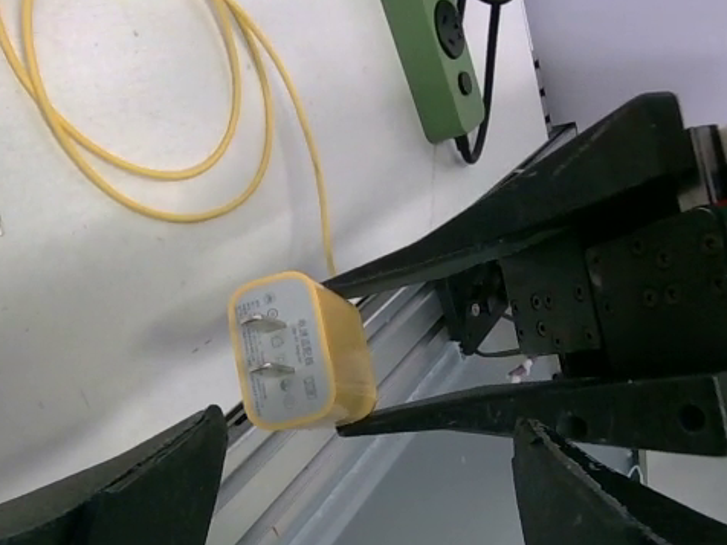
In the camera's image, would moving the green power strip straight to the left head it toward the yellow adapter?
yes

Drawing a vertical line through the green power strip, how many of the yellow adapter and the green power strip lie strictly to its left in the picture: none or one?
one

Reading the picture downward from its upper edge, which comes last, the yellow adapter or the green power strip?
the yellow adapter

